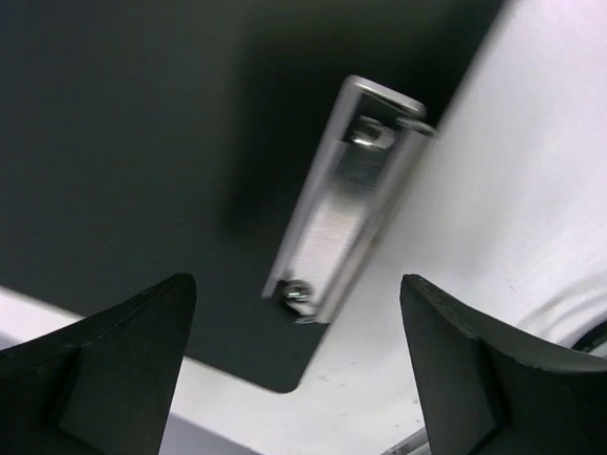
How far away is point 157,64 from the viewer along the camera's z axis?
12.6cm

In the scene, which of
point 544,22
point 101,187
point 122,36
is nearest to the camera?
point 544,22

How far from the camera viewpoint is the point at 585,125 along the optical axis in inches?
4.49

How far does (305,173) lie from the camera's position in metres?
0.14

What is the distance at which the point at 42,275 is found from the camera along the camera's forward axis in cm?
18.9

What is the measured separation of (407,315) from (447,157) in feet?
0.18

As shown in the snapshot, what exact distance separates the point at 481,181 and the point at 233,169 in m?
0.08

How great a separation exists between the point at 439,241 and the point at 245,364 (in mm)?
112

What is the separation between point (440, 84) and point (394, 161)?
0.03 metres

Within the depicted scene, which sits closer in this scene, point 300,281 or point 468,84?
point 468,84

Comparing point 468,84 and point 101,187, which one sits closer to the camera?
point 468,84

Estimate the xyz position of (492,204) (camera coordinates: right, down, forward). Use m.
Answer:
(0.062, -0.007, 0.132)

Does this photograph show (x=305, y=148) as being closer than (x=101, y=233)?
Yes

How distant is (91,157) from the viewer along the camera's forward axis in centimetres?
14.9

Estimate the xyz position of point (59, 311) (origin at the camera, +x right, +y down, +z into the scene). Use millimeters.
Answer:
(-121, 42, 202)

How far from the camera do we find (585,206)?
12.7 cm

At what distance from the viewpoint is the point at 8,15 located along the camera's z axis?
12.6 centimetres

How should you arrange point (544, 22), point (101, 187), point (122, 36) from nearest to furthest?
point (544, 22) < point (122, 36) < point (101, 187)

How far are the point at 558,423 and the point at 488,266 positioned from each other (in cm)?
9.6

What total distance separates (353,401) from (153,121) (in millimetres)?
157

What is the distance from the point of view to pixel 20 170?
0.519 ft

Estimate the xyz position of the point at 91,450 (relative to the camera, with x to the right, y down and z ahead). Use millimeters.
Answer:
(-43, 45, 82)

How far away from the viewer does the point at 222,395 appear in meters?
0.22
